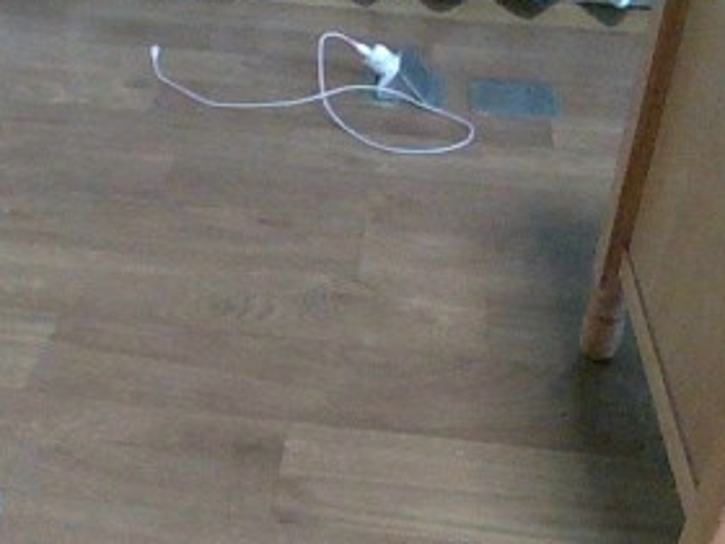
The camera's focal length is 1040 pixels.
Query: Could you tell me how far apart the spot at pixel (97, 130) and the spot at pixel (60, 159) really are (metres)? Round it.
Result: 0.09 metres
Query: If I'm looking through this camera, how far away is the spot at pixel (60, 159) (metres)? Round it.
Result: 1.27 metres
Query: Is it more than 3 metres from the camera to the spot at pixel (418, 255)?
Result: no
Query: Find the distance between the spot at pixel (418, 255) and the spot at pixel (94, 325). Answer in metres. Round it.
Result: 0.36 metres
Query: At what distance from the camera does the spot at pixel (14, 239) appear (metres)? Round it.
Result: 1.11 metres
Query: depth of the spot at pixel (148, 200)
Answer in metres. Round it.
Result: 1.20 metres
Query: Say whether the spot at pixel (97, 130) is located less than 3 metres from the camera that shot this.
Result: yes
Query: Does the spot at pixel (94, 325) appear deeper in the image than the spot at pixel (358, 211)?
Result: no
